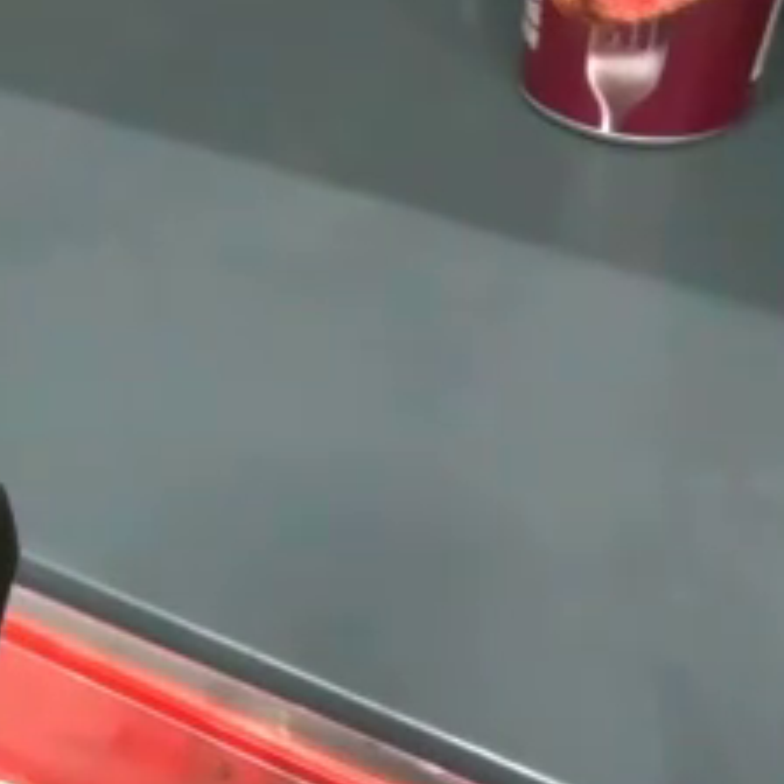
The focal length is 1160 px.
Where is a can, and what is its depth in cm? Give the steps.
Location: (652, 5)
Edges: (526, 38), (768, 38)
Size in pixels = 768 - 526 = 242 px
Physical size ≈ 5.8 cm
Depth = focal length × physical size / size in pixels = 1160 × 5.8 / 242 = 27.8 cm
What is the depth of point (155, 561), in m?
0.191
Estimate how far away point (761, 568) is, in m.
0.189
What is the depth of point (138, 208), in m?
0.261
